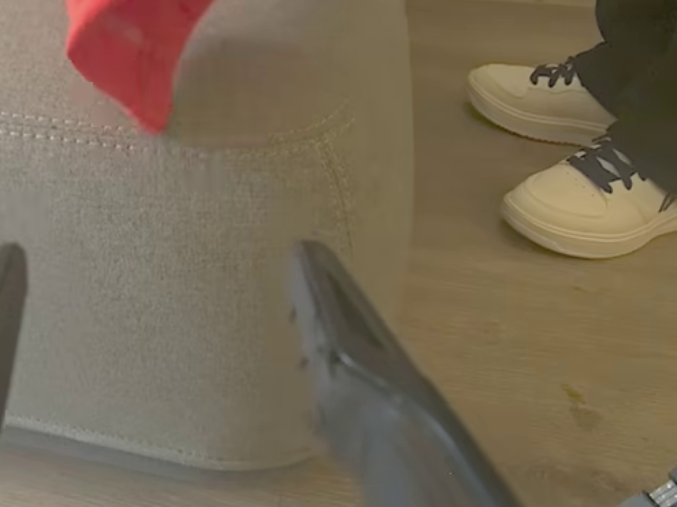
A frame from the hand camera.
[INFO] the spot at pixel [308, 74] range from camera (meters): 0.343
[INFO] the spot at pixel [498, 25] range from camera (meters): 1.234
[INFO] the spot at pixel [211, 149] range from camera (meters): 0.308
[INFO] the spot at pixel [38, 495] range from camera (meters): 0.504
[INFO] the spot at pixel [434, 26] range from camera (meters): 1.214
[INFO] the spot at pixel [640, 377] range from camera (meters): 0.700
